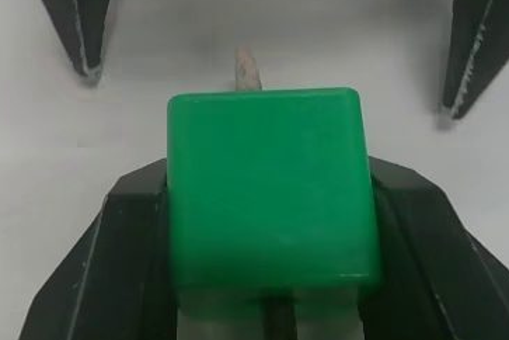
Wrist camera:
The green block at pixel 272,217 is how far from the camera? 2.9 inches
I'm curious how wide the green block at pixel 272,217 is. 1.1 inches
